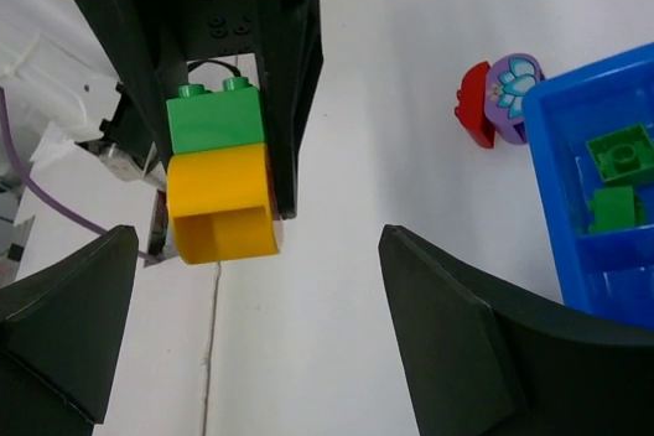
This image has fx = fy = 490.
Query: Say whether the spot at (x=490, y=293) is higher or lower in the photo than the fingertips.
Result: The spot at (x=490, y=293) is lower in the photo.
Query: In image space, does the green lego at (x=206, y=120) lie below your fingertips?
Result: No.
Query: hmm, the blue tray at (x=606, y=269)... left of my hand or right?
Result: Hmm, right.
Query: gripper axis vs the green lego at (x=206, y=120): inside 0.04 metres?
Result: Yes.
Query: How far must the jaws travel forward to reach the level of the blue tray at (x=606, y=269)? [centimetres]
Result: It's 5.9 centimetres.
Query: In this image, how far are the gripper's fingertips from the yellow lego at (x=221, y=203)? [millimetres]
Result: 16 millimetres in a straight line.
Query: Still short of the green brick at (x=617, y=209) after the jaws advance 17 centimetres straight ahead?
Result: No.
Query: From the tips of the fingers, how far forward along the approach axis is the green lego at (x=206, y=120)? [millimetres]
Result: About 42 millimetres.
